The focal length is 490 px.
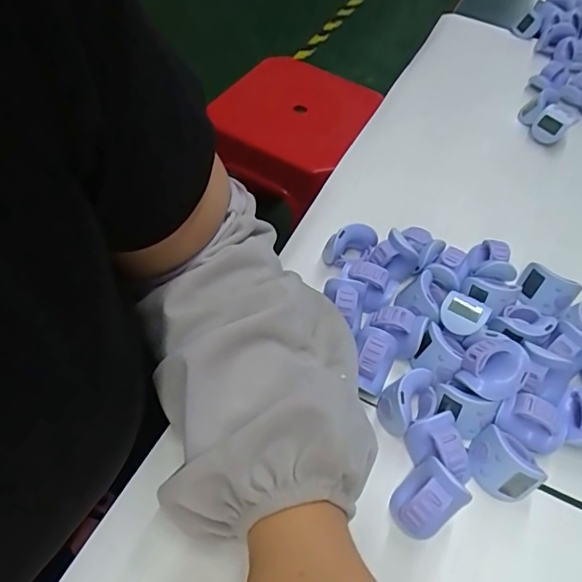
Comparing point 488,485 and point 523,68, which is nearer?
point 488,485

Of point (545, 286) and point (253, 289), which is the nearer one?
point (253, 289)

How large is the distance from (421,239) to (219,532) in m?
0.24

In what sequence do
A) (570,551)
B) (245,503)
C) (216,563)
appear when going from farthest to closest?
(570,551), (216,563), (245,503)

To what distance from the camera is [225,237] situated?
29.4cm

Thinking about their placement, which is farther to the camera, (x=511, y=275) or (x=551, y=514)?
(x=511, y=275)

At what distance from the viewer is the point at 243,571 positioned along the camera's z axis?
251 mm

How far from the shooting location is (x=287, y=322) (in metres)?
0.27

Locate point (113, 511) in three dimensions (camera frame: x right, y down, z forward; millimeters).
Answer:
(-94, 116, 262)

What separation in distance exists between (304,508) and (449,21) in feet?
2.21

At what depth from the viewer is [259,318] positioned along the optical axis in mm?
262

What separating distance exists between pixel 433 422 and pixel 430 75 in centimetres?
65.7

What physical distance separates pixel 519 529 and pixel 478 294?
0.15 m

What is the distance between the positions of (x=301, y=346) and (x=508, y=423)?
13.9cm

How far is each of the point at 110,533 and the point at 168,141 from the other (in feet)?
0.68

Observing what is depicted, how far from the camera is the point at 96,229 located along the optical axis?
11.91 inches

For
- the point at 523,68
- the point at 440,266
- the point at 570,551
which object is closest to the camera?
the point at 570,551

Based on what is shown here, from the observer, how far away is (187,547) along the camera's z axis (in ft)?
0.84

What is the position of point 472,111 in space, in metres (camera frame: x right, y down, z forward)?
(0.285, -0.283, 0.767)

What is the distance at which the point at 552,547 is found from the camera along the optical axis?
0.29 m

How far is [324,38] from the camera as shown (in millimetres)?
2040

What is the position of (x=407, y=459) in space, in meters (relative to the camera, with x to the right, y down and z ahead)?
(0.071, 0.103, 0.301)

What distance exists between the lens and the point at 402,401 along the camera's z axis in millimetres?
289
